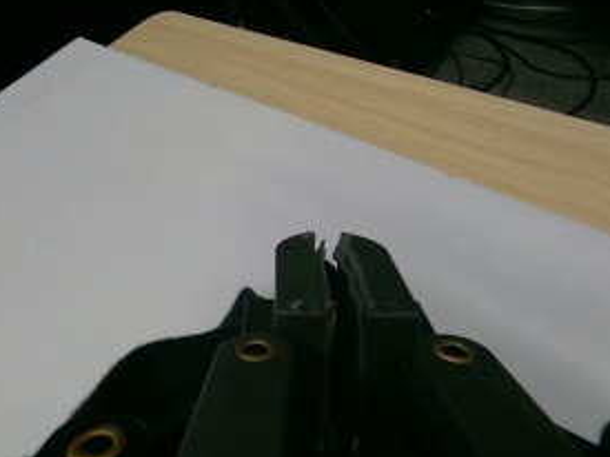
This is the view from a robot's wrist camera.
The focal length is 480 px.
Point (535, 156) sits 298 mm from the camera.
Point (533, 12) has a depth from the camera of 1538 mm.
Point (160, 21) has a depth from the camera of 513 mm.
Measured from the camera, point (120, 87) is 400 mm away.
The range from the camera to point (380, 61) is 1397 mm.
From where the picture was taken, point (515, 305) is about 218 mm away.
